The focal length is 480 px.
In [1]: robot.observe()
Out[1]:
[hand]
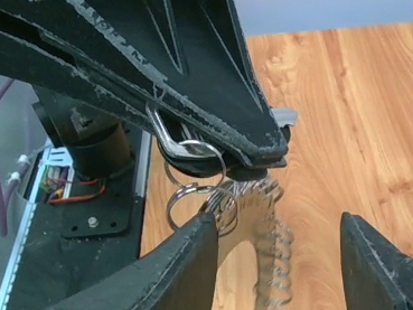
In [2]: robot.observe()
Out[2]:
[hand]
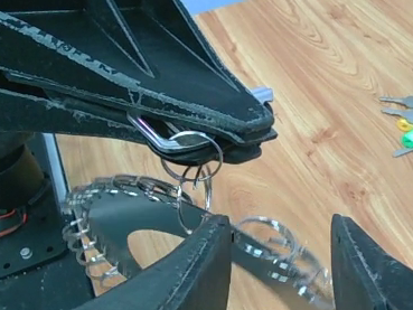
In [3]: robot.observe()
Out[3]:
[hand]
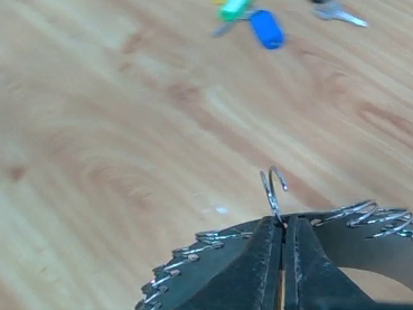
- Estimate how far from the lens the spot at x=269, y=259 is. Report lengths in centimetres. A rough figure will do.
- 10 centimetres
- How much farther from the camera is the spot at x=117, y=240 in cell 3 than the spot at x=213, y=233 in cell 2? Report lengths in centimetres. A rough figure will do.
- 28 centimetres
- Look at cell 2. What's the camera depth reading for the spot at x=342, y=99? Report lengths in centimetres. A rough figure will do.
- 58 centimetres
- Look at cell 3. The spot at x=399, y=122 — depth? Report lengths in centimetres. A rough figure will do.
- 39 centimetres
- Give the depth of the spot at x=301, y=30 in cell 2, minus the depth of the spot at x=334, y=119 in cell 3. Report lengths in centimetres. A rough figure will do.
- 28 centimetres
